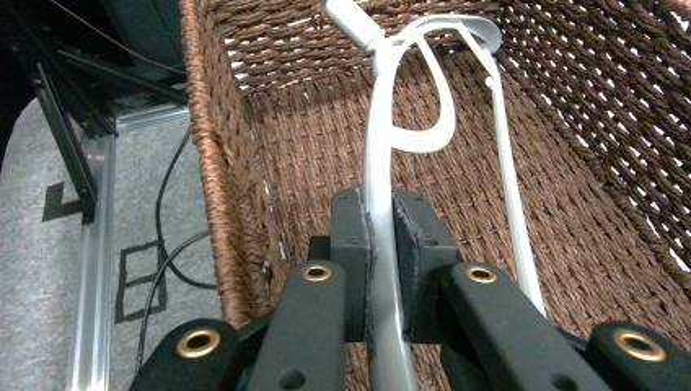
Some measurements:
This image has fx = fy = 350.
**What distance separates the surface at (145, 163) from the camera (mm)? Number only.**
1124

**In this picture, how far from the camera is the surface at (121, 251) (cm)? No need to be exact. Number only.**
96

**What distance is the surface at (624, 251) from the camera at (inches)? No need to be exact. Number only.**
9

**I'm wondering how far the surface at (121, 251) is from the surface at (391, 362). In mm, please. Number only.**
1088

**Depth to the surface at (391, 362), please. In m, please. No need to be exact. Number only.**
0.08

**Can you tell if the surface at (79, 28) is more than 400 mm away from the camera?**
Yes

